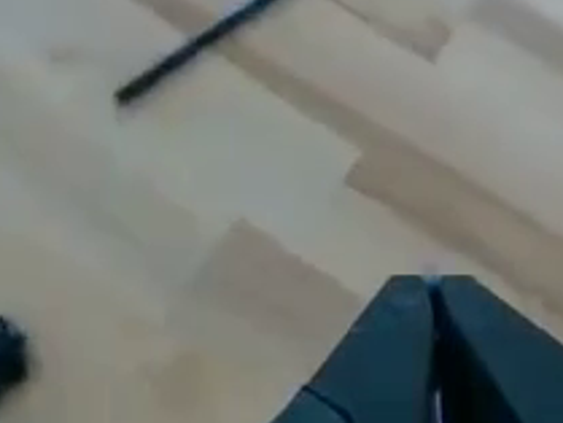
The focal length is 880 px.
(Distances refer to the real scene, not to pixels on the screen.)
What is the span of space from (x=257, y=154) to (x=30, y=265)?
81mm

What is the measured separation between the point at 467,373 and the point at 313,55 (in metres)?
0.243

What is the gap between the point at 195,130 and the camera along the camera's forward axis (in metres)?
0.306

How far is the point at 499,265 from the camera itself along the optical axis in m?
0.288

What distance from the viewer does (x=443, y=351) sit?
0.294 feet

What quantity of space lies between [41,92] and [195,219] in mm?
72

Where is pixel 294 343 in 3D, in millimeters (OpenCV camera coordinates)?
(5, 41, 280)

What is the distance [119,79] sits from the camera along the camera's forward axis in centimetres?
31.3

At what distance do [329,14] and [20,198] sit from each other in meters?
0.126

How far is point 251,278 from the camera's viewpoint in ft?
0.943

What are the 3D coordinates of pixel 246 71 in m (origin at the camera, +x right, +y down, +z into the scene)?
(-0.012, -0.050, 0.314)

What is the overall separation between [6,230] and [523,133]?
178mm

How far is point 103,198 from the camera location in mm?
298

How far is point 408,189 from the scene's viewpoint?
0.298 m

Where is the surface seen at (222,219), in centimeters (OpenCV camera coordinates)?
(-1.9, 0.2, 29.5)

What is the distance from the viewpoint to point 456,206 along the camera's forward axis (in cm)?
29.6

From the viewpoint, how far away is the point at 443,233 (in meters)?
0.292
